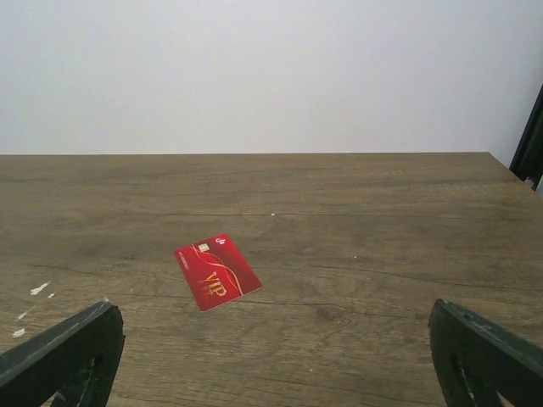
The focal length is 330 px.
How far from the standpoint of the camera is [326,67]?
443 millimetres

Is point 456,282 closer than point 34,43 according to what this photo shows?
Yes

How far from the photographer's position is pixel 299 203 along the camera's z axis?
0.385 meters

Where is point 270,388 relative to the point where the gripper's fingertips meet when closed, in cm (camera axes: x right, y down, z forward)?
(-0.1, 8.0, 10.7)

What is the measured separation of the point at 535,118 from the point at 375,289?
383 mm

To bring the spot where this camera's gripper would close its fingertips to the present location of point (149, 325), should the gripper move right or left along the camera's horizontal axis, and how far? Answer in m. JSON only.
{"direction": "left", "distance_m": 0.091}

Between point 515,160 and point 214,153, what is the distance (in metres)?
0.450

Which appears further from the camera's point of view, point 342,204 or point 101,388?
point 342,204

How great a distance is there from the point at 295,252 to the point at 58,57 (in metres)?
0.438

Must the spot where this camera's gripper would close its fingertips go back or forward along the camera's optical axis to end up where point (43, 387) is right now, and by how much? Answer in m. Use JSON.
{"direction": "back", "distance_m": 0.031}

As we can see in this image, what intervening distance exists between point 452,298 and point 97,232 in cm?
34.2

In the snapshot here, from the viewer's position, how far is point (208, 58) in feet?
1.473

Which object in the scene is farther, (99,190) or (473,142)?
(473,142)

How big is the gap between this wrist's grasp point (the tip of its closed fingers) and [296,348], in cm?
14.6

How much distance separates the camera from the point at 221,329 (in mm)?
240

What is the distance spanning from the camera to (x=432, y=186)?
0.406 metres

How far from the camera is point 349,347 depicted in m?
0.224

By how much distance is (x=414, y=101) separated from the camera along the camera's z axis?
0.457 m

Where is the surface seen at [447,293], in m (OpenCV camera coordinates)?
(0.141, 0.072, 0.260)

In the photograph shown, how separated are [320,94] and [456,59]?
0.590ft

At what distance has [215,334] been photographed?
237mm

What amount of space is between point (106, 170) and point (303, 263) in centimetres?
34.0

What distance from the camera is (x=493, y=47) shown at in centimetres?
41.6

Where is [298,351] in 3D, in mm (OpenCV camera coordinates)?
(19, 100, 223)

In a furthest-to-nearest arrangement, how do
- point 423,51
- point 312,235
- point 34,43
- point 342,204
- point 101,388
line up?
point 34,43, point 423,51, point 342,204, point 312,235, point 101,388

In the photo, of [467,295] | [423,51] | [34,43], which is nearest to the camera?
[467,295]

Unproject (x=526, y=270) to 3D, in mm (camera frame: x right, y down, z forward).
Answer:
(217, 57, 277)
